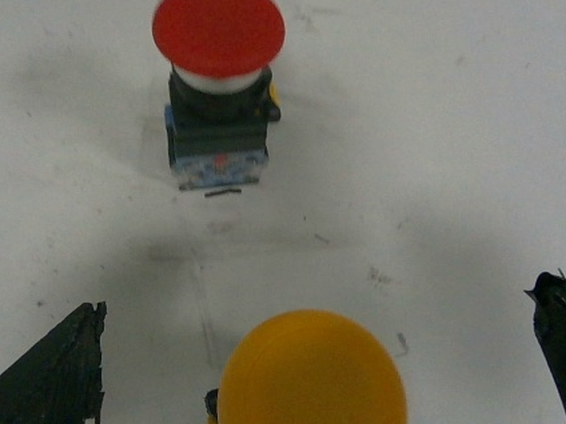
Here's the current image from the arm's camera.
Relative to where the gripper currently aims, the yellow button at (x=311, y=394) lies 0.3cm right and 1.8cm down.
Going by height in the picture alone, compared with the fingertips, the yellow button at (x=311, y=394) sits lower.
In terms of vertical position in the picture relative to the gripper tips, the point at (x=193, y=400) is further down.
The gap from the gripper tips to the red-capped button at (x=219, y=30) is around 8.8cm.
